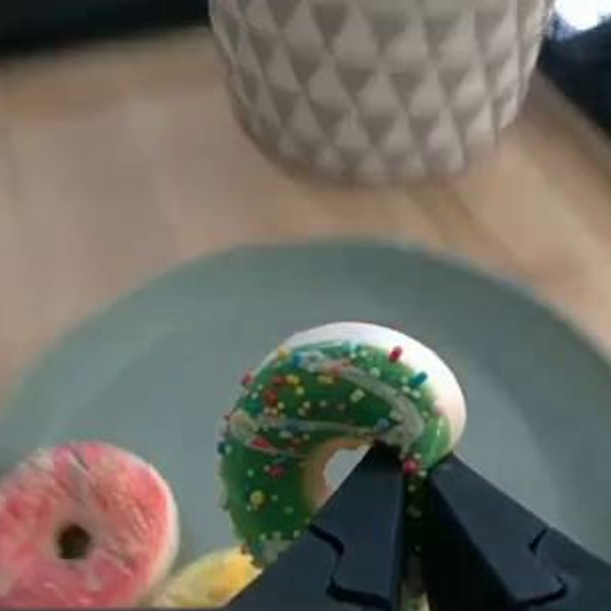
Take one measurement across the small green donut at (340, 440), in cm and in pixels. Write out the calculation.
Physical span ≈ 4.3 cm
Edges: (222, 487), (439, 355)
Span in the image = sqrt((439 - 222)^2 + (487 - 355)^2) = 254 px
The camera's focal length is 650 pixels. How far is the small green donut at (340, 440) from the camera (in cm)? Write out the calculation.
Distance from the camera = focal length * physical span / span in the image = 650 * 4.3 / 254 = 11.0 cm
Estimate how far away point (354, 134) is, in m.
0.23
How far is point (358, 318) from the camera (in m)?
0.21
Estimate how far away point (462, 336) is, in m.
0.20
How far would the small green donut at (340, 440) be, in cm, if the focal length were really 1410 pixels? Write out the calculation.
Distance from the camera = focal length * physical span / span in the image = 1410 * 4.3 / 254 = 23.9 cm
